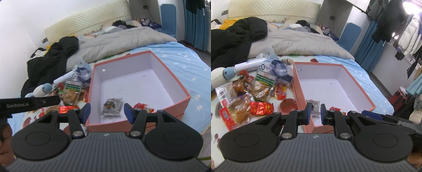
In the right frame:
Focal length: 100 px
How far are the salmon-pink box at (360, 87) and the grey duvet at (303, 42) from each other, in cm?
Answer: 60.9 cm
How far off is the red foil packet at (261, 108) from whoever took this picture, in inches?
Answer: 13.8 in
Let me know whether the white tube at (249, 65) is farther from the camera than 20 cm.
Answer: yep
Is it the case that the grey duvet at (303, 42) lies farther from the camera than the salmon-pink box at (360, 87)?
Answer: yep
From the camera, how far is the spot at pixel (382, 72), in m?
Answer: 1.950 m
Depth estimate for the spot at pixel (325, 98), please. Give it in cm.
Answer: 50.7 cm
